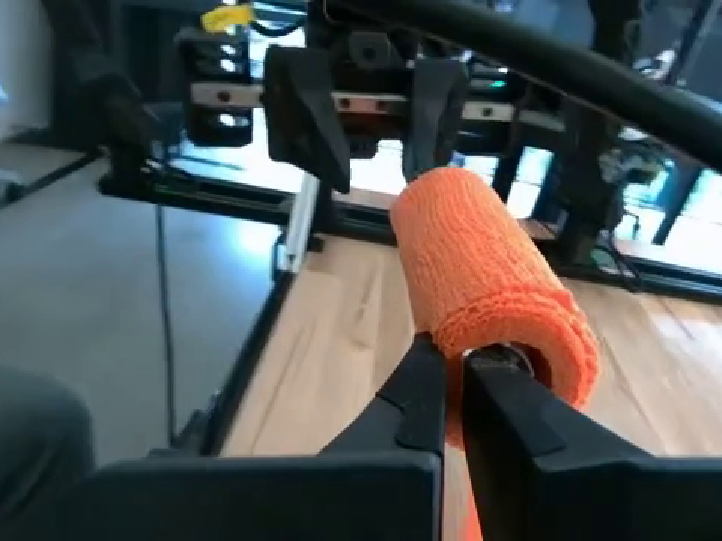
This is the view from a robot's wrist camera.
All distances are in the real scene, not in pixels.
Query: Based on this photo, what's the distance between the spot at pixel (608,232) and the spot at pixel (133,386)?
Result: About 4.0 feet
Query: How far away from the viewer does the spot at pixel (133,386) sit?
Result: About 4.4 feet
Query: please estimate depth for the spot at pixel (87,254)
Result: About 6.1 feet
